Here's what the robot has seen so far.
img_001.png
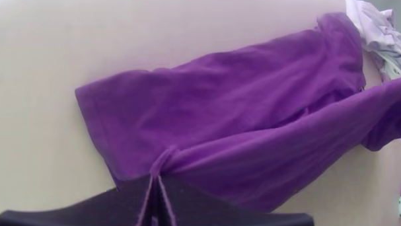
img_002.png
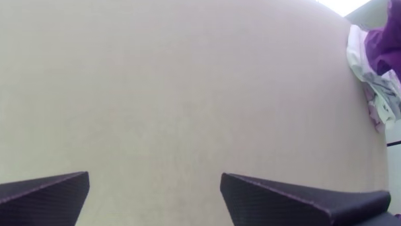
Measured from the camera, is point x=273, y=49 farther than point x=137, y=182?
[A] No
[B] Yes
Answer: [B]
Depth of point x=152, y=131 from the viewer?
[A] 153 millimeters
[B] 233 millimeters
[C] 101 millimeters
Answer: [B]
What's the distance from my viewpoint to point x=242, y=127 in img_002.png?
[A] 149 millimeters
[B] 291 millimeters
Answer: [B]
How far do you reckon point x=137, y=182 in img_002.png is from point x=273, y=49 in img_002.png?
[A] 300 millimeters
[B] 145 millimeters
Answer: [A]
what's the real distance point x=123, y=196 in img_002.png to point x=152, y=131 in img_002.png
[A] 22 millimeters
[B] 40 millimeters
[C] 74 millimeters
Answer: [C]
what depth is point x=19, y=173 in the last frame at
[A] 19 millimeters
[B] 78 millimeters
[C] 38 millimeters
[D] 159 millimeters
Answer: [D]
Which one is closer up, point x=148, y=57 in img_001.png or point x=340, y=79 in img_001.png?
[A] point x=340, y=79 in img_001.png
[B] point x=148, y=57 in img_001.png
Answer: [B]
